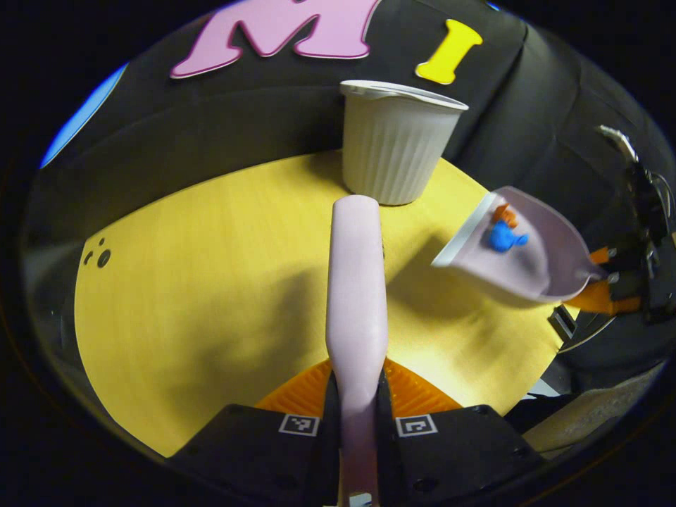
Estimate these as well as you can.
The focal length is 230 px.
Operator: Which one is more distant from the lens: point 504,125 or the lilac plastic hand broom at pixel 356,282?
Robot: point 504,125
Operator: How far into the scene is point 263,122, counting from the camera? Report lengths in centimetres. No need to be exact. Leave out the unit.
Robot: 36
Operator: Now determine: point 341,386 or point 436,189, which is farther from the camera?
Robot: point 436,189
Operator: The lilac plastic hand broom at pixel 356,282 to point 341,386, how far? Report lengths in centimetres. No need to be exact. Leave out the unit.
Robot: 7
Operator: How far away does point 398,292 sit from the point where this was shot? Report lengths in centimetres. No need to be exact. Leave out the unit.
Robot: 30
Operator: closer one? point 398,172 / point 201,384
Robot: point 201,384
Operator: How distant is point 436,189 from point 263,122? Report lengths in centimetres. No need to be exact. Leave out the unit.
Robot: 41
